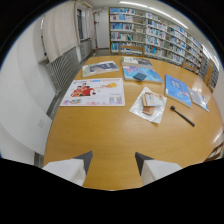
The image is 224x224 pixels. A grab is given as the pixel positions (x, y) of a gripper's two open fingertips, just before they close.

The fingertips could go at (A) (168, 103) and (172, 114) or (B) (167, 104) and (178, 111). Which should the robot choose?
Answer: B

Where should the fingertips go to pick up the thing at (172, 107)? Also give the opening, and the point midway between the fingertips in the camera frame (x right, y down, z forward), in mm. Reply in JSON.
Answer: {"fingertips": [[170, 103], [175, 113]], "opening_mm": 63, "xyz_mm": [291, -19, 344]}

